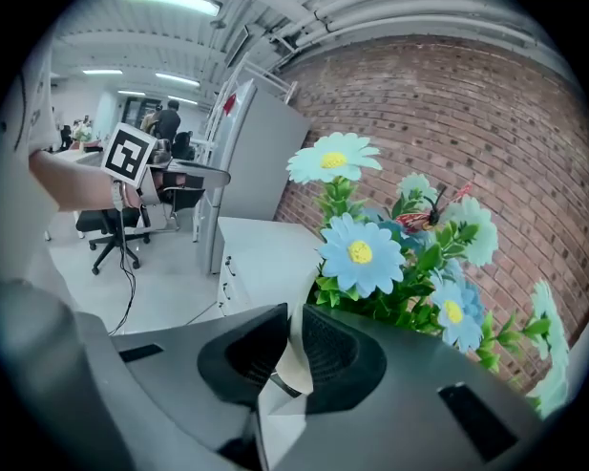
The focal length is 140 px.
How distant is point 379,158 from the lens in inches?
25.96

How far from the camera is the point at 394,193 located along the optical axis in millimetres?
615

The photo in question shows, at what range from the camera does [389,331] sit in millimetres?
59

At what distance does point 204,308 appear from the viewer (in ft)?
2.98

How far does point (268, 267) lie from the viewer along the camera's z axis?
1.687 ft

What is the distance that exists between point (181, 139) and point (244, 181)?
4.684ft

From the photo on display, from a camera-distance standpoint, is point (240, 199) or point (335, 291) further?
point (240, 199)

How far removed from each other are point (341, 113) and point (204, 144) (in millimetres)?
1255

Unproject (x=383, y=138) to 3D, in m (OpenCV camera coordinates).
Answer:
(0.486, -0.540, 0.630)

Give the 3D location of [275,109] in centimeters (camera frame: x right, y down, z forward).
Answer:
(-12.4, -80.5, 74.7)

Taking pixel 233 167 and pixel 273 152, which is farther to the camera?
pixel 273 152

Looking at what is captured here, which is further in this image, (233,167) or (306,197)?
(306,197)

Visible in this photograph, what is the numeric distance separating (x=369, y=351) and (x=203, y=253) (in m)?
1.35

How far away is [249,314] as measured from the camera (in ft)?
0.27

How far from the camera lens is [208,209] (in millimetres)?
973

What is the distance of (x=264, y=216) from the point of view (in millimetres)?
1205

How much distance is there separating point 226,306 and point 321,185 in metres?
0.98

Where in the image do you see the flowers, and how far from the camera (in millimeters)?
(373, 252), 99 millimeters
